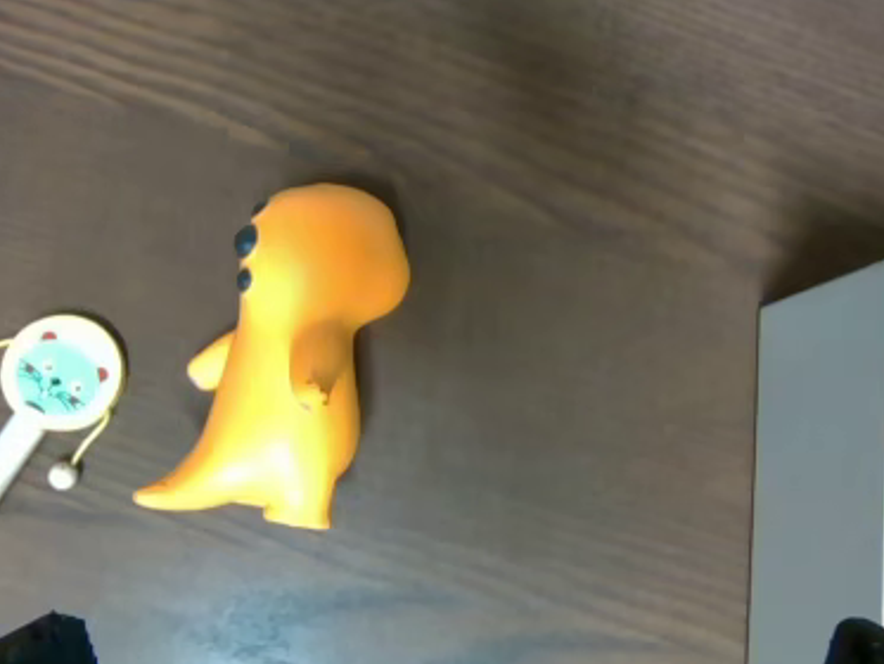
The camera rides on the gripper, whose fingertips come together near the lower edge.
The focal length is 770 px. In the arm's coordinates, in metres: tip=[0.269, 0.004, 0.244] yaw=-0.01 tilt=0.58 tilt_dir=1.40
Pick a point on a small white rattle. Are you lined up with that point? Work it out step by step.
Small white rattle: at (65, 359)
Spot straight below the gripper: (384, 525)
Offset right in the picture ≈ -0.140 m
Offset up in the picture ≈ 0.072 m
Picture right, in the arm's axes = (cos(yaw), sin(yaw)) = (cos(-0.01), sin(-0.01)) = (1.000, -0.010)
Picture up, in the arm's axes = (-sin(yaw), cos(yaw)) = (0.010, 1.000)
Move = offset right × picture right + offset up × picture up = -0.140 × (1.000, -0.010) + 0.072 × (0.010, 1.000) = (-0.139, 0.073) m
New position = tip + move = (0.269, 0.004) + (-0.139, 0.073) = (0.130, 0.077) m
Distance to move = √((-0.139)² + 0.073²) = 0.157 m
Lined up (within 0.02 m)? 0.157 ≥ 0.02, so no
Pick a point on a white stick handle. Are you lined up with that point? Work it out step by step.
White stick handle: at (17, 442)
Spot straight below the gripper: (384, 525)
Offset right in the picture ≈ -0.157 m
Offset up in the picture ≈ 0.034 m
Picture right, in the arm's axes = (cos(yaw), sin(yaw)) = (cos(-0.01), sin(-0.01)) = (1.000, -0.010)
Picture up, in the arm's axes = (-sin(yaw), cos(yaw)) = (0.010, 1.000)
Move = offset right × picture right + offset up × picture up = -0.157 × (1.000, -0.010) + 0.034 × (0.010, 1.000) = (-0.157, 0.036) m
New position = tip + move = (0.269, 0.004) + (-0.157, 0.036) = (0.112, 0.040) m
Distance to move = √((-0.157)² + 0.036²) = 0.161 m
Lined up (within 0.02 m)? 0.161 ≥ 0.02, so no
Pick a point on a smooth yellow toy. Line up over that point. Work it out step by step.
Smooth yellow toy: at (323, 278)
Spot straight below the gripper: (384, 525)
Offset right in the picture ≈ -0.026 m
Offset up in the picture ≈ 0.097 m
Picture right, in the arm's axes = (cos(yaw), sin(yaw)) = (cos(-0.01), sin(-0.01)) = (1.000, -0.010)
Picture up, in the arm's axes = (-sin(yaw), cos(yaw)) = (0.010, 1.000)
Move = offset right × picture right + offset up × picture up = -0.026 × (1.000, -0.010) + 0.097 × (0.010, 1.000) = (-0.025, 0.097) m
New position = tip + move = (0.269, 0.004) + (-0.025, 0.097) = (0.244, 0.101) m
Distance to move = √((-0.025)² + 0.097²) = 0.100 m
Lined up already (within 0.02 m)? 0.100 ≥ 0.02, so no
